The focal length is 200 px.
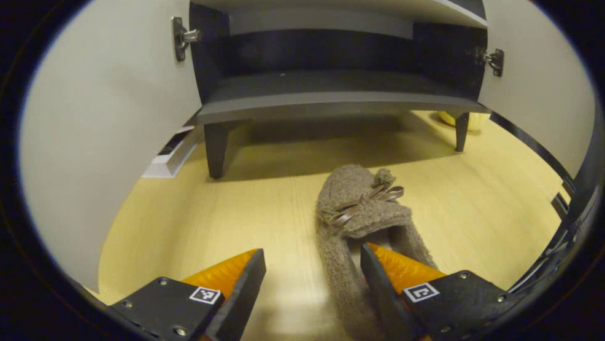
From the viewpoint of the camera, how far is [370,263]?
0.118 m

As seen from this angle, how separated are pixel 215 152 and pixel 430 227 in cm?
28.8

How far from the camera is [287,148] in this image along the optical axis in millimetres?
317

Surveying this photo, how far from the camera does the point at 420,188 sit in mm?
231

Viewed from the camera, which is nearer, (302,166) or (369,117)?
(302,166)

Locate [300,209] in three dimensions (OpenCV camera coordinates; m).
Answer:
(-0.002, 0.051, 0.224)

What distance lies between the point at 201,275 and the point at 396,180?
9.88 inches

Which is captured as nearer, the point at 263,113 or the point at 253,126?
the point at 263,113

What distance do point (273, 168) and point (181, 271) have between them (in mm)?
200

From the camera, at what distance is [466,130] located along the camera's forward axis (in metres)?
0.257

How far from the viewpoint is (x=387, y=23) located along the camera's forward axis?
1.063 feet

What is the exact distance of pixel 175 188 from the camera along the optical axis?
0.248m

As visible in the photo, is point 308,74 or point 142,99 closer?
point 142,99

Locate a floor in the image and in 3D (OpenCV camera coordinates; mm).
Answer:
(219, 219), at (-97, 67, 212)

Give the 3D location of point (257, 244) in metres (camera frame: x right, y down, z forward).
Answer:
(-0.047, 0.088, 0.189)

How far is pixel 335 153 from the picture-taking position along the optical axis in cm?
30.4

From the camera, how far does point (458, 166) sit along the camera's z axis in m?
0.258

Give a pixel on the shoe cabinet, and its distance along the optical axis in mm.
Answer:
(330, 104), 195 mm

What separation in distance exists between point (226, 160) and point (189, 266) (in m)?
0.194
